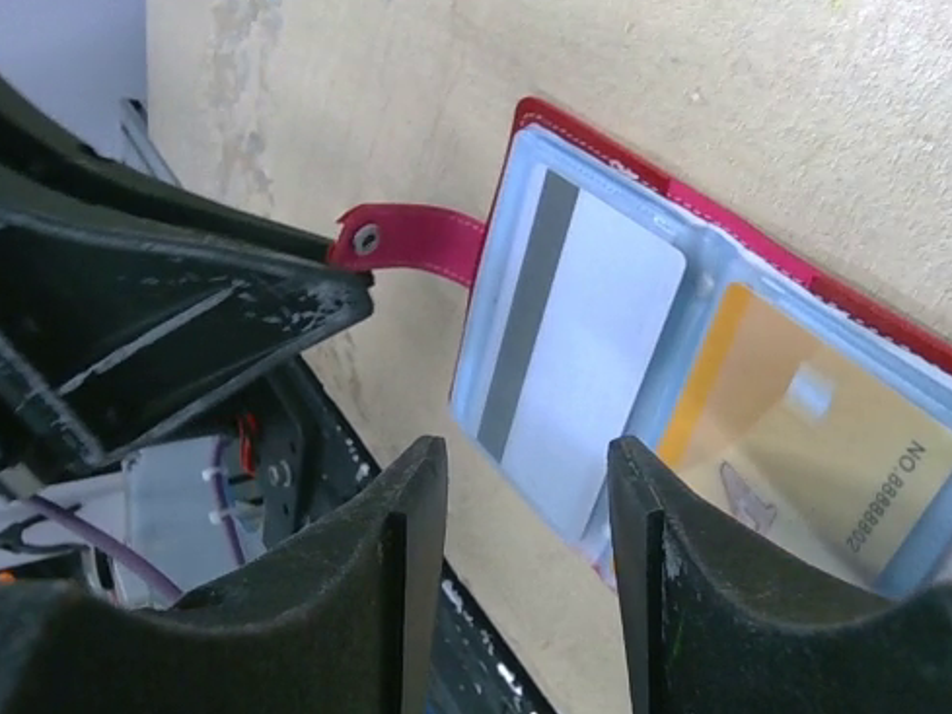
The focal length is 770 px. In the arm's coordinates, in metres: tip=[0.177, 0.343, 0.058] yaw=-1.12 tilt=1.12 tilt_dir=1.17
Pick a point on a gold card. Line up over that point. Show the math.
Gold card: pixel (789, 436)
Going straight down, the gripper lands at: (664, 425)
Gap right in the picture: about 0.033 m
Gap up in the picture: about 0.003 m
Picture right, in the arm's axes = (cos(yaw), sin(yaw)) = (cos(-1.12), sin(-1.12)) = (0.436, -0.900)
Picture up, in the arm's axes = (-sin(yaw), cos(yaw)) = (0.900, 0.436)
Move = gap right * picture right + gap up * picture up = 0.033 * (0.436, -0.900) + 0.003 * (0.900, 0.436) = (0.017, -0.028) m
Target = tip + move = (0.177, 0.343) + (0.017, -0.028) = (0.194, 0.315) m
Distance to move = sqrt(0.017^2 + (-0.028)^2) = 0.033 m
Already lined up (within 0.02 m)? 0.033 >= 0.02, so no
